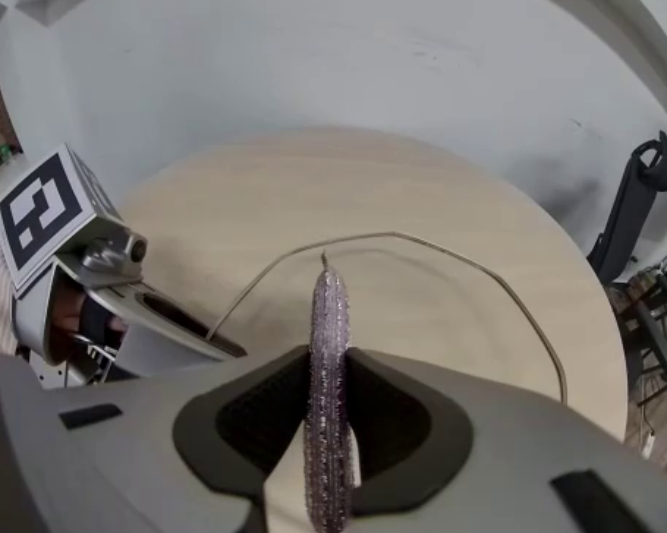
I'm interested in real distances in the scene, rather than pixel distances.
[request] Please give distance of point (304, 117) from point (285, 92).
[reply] About 9.7 cm.
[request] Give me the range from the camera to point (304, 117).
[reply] About 58.7 cm.
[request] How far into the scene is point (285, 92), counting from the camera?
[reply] About 52.6 cm.
